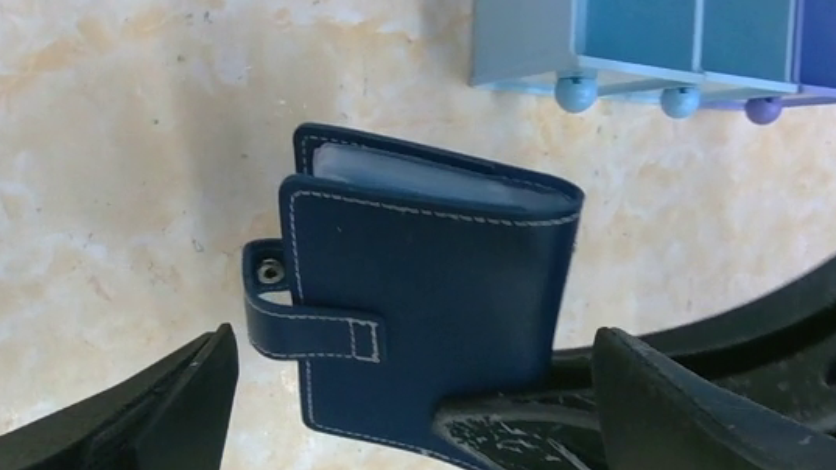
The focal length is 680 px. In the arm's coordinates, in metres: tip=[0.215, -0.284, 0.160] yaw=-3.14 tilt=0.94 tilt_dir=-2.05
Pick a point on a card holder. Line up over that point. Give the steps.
Card holder: pixel (422, 274)
Going straight down, the gripper lands at: (333, 320)
Error right in the picture: about 0.013 m
Error up in the picture: about 0.014 m
Picture right, in the arm's axes = (cos(yaw), sin(yaw)) = (cos(-3.14), sin(-3.14)) = (-1.000, -0.002)
Picture up, in the arm's axes = (-sin(yaw), cos(yaw)) = (0.002, -1.000)
Move = error right * picture right + error up * picture up = 0.013 * (-1.000, -0.002) + 0.014 * (0.002, -1.000) = (-0.013, -0.014) m
Goal = tip + move = (0.215, -0.284) + (-0.013, -0.014) = (0.202, -0.298) m
Length of the move = sqrt((-0.013)^2 + (-0.014)^2) = 0.019 m
Lined up to begin with (within 0.02 m)? 0.019 < 0.02, so yes
